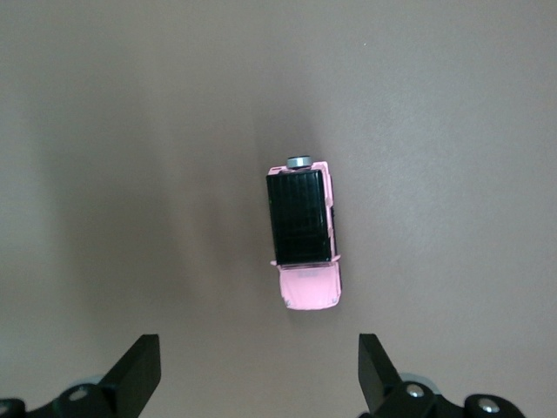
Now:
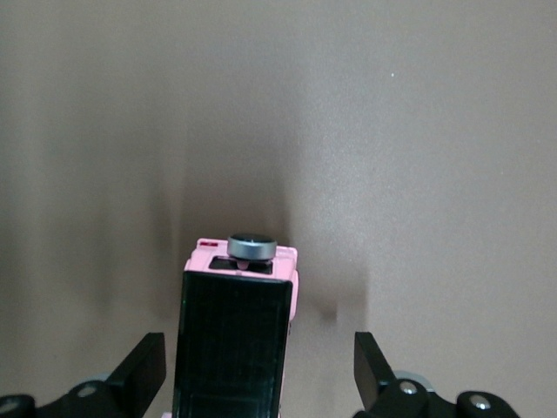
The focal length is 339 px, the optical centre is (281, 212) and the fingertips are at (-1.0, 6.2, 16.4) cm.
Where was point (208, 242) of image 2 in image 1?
[276, 168]
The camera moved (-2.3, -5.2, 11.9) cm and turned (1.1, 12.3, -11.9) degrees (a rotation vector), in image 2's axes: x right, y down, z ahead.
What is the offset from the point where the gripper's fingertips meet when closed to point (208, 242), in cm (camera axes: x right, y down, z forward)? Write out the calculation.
Match in image 1: (276, 168)
Lens distortion: small
Without the rotation = (276, 168) rotated by (-1.1, -12.3, 11.9) degrees = (211, 166)
Disparity in y = 166 - 242 = -76 px
Pixels from centre = 166 - 212 = -46 px
Depth = (focal length * move down - pixels from centre * move ahead) / disparity = (339 * (-5.2) - (-46) * 11.9) / (-76) = (-1762.8 - (-547.4)) / (-76) = -1215.4 / (-76) = 16.0 cm
Right of the camera = (x - centre x) * depth / focal length = (208 - 281) * 16.0 / 339 = -3.4 cm
Down from the camera = (y - centre y) * depth / focal length = (242 - 212) * 16.0 / 339 = 1.4 cm
Offset = (right, down, depth) - fingertips = (-3.4, 1.4, 16.0) - (-1.0, 6.2, 16.4) = (-2.4, -4.8, -0.4) cm
Between the fingers? no
